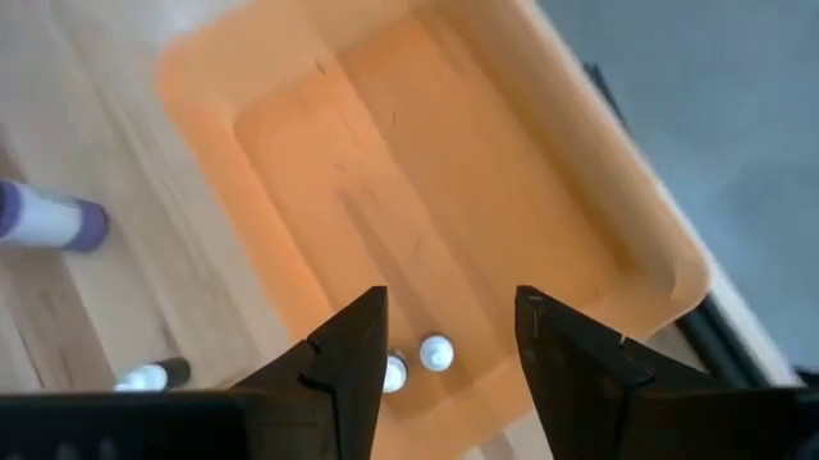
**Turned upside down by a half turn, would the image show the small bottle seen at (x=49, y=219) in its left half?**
no

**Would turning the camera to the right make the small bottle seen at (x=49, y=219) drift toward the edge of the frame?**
yes

